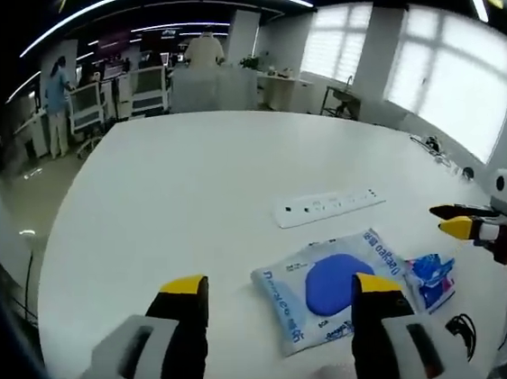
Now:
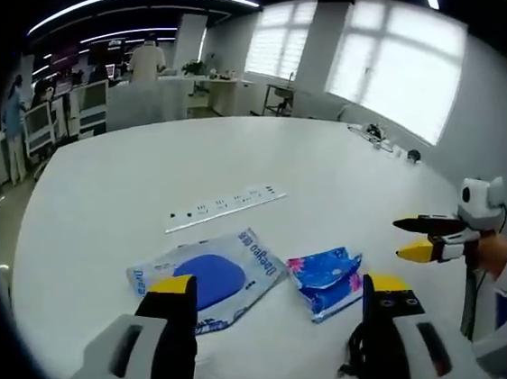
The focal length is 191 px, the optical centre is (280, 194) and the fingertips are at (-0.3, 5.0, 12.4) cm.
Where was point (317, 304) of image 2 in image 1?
[427, 301]
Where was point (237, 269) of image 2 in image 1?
[368, 269]
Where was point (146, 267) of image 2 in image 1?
[276, 268]
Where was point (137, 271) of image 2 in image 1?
[266, 273]
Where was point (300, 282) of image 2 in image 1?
[422, 280]
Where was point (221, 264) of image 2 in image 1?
[353, 264]
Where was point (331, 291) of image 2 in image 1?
[433, 290]
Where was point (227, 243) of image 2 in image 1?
[354, 243]
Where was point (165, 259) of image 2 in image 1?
[296, 259]
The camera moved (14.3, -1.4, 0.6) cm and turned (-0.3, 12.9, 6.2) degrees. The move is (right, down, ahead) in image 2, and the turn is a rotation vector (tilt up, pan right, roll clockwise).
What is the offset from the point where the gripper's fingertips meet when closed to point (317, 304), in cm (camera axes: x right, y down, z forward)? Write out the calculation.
Same point in image 1: (427, 301)
Lens distortion: too large to triangulate
Depth ≈ 23.6 cm
Right of the camera ≈ 5.2 cm
Down from the camera ≈ 15.6 cm
Offset = (right, down, depth) − fingertips = (5.2, 15.6, 23.6) − (-0.3, 5.0, 12.4) = (5.5, 10.6, 11.2) cm
Is that point where the fingertips would close? no
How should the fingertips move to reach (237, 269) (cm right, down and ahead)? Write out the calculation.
Same point in image 1: (368, 269)
Lens distortion: too large to triangulate
Depth ≈ 25.6 cm
Right of the camera ≈ -6.2 cm
Down from the camera ≈ 10.9 cm
Offset = (right, down, depth) − fingertips = (-6.2, 10.9, 25.6) − (-0.3, 5.0, 12.4) = (-5.9, 5.9, 13.2) cm
Is that point where the fingertips would close? no
